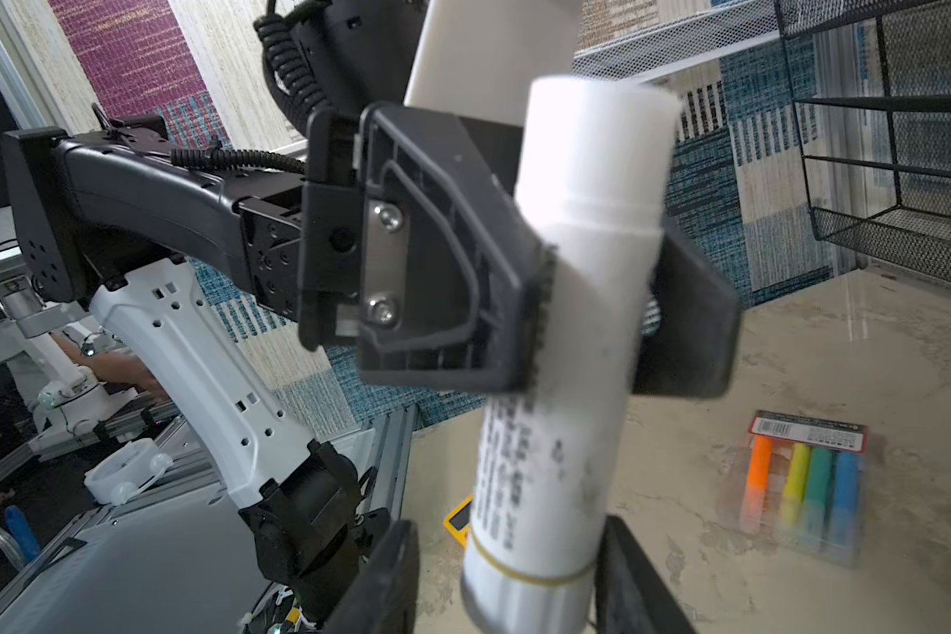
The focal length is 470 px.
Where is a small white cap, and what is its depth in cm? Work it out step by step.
Position in the image: (531, 617)
Endpoints: (462, 582), (586, 619)
Size in pixels = √((586 - 462)² + (619 - 582)²) = 129 px
True size ≈ 2.2 cm
Distance from the camera = focal length × true size / size in pixels = 470 × 2.2 / 129 = 8.0 cm
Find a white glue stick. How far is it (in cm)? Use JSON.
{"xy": [600, 128], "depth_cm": 6.5}
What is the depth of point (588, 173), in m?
0.066
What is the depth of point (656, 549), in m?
0.397
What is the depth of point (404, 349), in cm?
9.9
